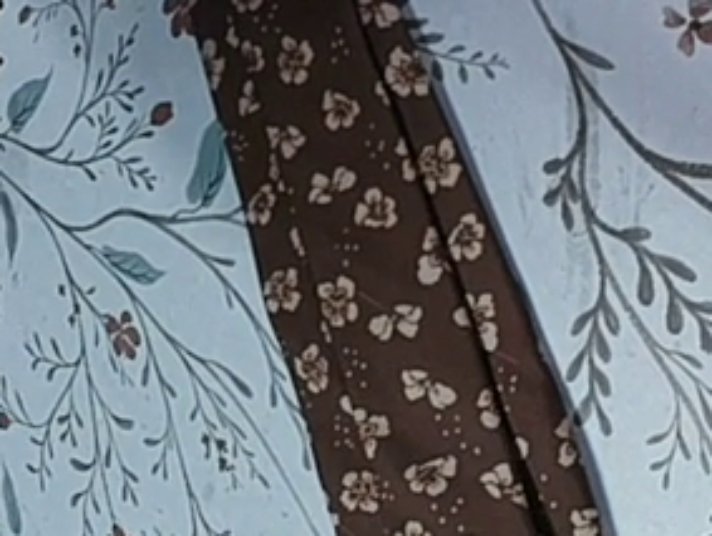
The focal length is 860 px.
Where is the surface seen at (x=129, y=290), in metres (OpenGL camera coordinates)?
(-0.065, -0.007, -0.243)

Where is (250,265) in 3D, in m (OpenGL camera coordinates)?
(-0.026, 0.001, -0.211)

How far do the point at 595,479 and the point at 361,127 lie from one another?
86 mm

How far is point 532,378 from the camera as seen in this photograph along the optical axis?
0.163m

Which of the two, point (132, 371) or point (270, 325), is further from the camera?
point (132, 371)

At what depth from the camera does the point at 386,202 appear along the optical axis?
176 millimetres

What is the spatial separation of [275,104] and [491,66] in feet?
0.171

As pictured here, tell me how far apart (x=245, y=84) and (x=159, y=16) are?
0.152ft

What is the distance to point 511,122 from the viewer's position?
16.4 cm

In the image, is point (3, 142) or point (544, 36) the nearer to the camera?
point (544, 36)

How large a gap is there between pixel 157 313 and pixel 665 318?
141mm

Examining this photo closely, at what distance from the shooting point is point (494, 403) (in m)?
0.166

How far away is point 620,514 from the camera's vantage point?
158mm

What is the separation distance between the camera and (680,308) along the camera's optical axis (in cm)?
14.7

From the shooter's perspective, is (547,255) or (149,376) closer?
(547,255)

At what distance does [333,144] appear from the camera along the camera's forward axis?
18.3 cm

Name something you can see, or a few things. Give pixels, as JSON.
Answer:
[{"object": "tie", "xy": [391, 293]}]

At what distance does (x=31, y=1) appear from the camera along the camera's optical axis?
10.36 inches
